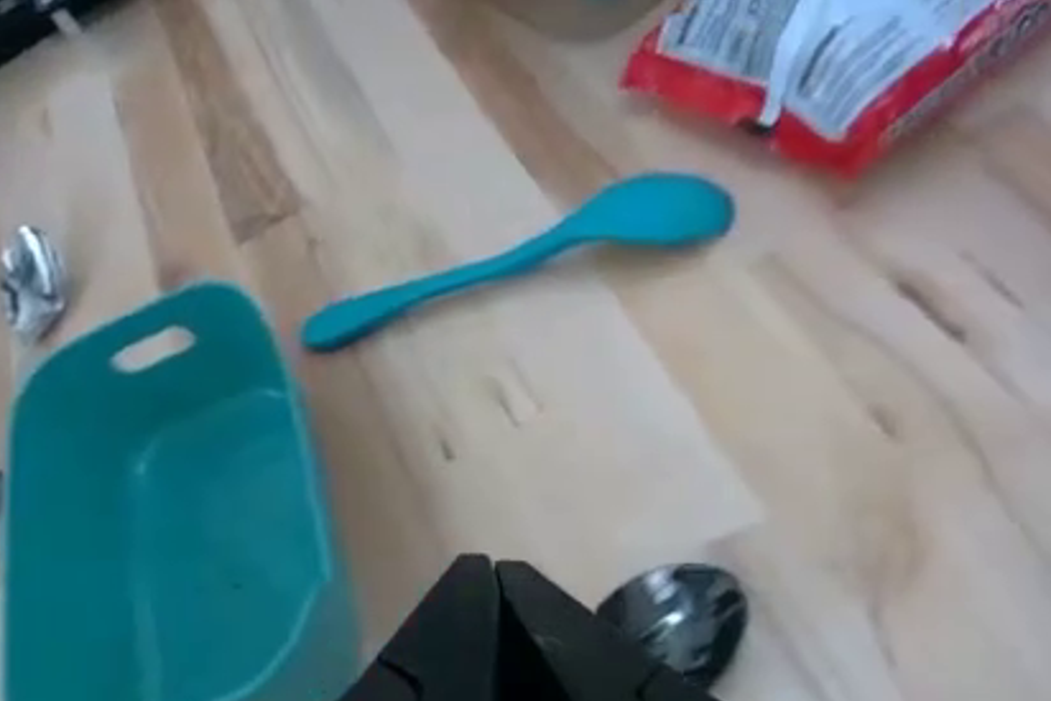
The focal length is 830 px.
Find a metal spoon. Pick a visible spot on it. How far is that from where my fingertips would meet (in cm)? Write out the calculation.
Where the fingertips would meet: at (497, 594), depth: about 10.9 cm
Metal spoon: at (674, 615), depth: about 23.0 cm
Forward = object depth - fingertip depth = 23.0 - 10.9 = 12.1 cm
Right of the fingertips: about 6.1 cm
Down from the fingertips: about 2.7 cm
Straight-line distance = sqrt(forward^2 + right^2 + down^2) = sqrt(12.1^2 + 6.1^2 + 2.7^2) = 13.8 cm
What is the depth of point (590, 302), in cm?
31.3
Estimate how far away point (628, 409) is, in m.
0.287
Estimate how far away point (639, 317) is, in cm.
30.2
